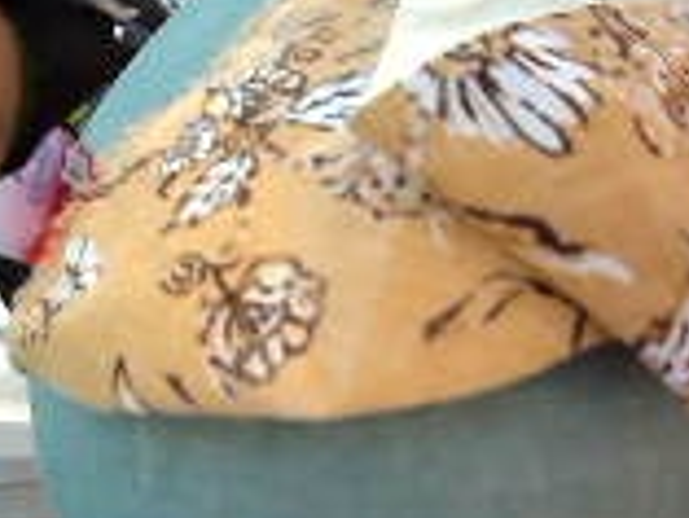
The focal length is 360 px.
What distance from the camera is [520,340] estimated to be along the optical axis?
0.103 meters

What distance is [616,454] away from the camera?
0.096 meters

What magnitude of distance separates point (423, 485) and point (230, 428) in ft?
0.287

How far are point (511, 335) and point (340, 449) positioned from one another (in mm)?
80

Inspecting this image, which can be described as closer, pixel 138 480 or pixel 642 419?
pixel 642 419

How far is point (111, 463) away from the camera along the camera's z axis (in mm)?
158

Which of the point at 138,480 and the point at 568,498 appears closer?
the point at 568,498

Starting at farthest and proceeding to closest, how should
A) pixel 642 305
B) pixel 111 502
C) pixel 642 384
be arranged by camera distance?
pixel 111 502 → pixel 642 384 → pixel 642 305

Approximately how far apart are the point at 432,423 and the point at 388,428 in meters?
0.017

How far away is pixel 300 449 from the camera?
135 millimetres

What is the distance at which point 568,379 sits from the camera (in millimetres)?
114

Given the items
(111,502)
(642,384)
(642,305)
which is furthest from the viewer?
(111,502)

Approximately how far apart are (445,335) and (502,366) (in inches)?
0.86

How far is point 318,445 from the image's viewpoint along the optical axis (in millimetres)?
134

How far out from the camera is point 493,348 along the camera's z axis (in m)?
0.105

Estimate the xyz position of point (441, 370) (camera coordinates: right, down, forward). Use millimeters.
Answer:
(30, 35, 108)

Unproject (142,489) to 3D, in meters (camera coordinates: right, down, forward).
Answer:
(-0.110, 0.122, 0.147)

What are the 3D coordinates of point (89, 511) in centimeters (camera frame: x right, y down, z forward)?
(-16.3, 15.7, 15.1)

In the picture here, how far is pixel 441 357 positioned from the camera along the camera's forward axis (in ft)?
0.355

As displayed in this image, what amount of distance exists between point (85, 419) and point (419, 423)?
0.661 ft

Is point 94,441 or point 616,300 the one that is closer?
point 616,300

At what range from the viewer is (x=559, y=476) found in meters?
0.102

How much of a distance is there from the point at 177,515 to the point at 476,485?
142mm
